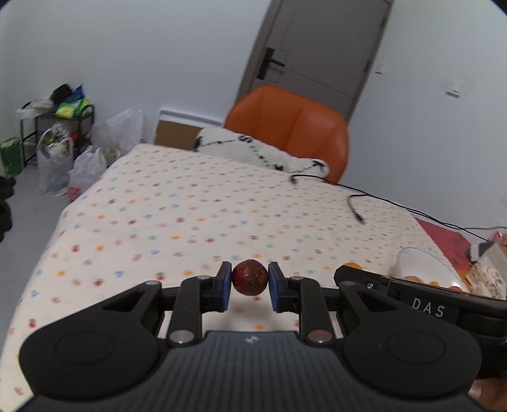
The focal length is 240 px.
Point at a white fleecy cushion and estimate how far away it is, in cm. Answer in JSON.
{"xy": [219, 142], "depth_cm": 77.0}
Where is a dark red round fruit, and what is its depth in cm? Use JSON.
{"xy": [249, 273], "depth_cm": 14.2}
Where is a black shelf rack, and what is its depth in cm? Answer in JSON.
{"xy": [80, 140], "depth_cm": 123.6}
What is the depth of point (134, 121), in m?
1.239
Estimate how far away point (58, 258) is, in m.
0.159
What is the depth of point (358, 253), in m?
0.327
